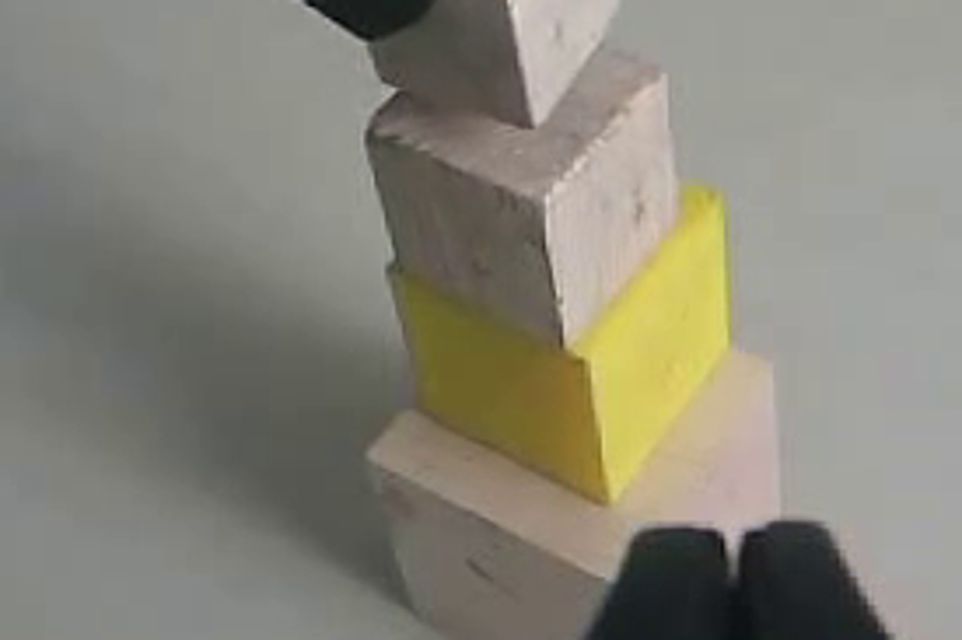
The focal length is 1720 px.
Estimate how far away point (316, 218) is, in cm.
63.8
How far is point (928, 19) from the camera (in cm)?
69.7
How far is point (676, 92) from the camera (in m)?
0.68
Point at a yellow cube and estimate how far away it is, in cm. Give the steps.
Position in the image: (582, 414)
Endpoints: (420, 406), (728, 325)
Span in the image = sqrt((728 - 420)^2 + (406 - 325)^2) = 318 px
Actual span ≈ 8.3 cm
Distance from the camera = focal length * actual span / span in the image = 1720 * 8.3 / 318 = 44.9 cm
